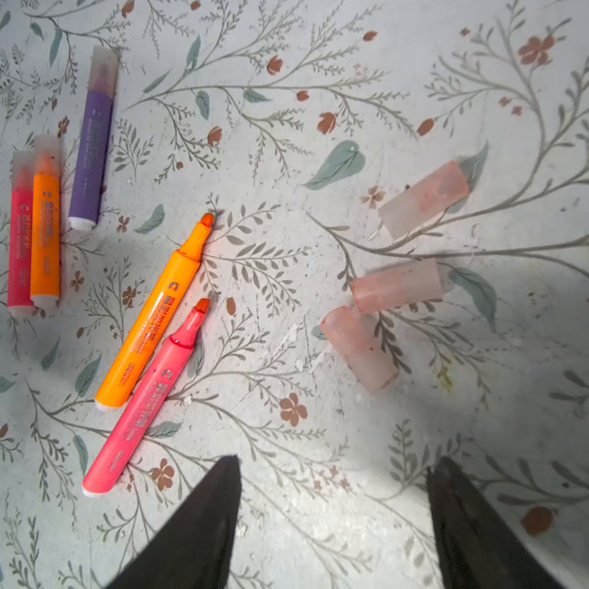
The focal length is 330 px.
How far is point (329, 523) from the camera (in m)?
0.14
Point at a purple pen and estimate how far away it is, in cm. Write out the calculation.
Position in the image: (102, 80)
Endpoints: (81, 230), (107, 48)
Size in pixels = sqrt((107 - 81)**2 + (230 - 48)**2) = 184 px
Real size ~ 13.4 cm
Depth = focal length * real size / size in pixels = 330 * 13.4 / 184 = 24.0 cm
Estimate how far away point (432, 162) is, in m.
0.15
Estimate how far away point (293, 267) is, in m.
0.17
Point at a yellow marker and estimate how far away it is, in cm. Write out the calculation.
Position in the image: (181, 271)
Endpoints: (105, 410), (210, 214)
Size in pixels = sqrt((210 - 105)**2 + (410 - 214)**2) = 222 px
Real size ~ 12.0 cm
Depth = focal length * real size / size in pixels = 330 * 12.0 / 222 = 17.8 cm
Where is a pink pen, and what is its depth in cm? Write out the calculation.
Position in the image: (158, 381)
Endpoints: (90, 497), (206, 298)
Size in pixels = sqrt((206 - 90)**2 + (497 - 298)**2) = 230 px
Real size ~ 12.1 cm
Depth = focal length * real size / size in pixels = 330 * 12.1 / 230 = 17.4 cm
